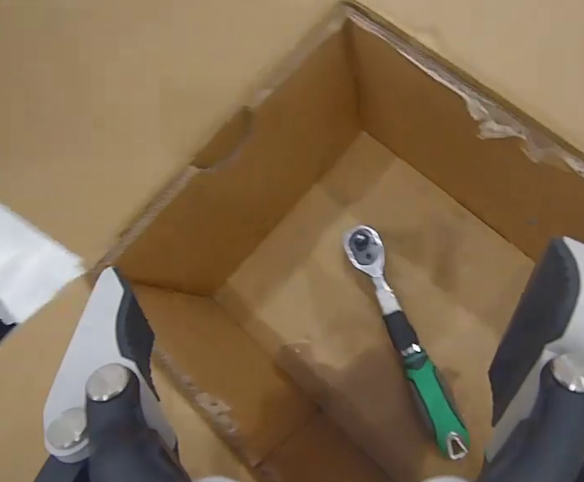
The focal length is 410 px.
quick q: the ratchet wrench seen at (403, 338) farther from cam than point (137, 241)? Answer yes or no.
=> yes
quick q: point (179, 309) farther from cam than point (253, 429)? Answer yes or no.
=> yes
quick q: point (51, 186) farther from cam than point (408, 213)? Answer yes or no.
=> no
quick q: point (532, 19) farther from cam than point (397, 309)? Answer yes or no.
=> no
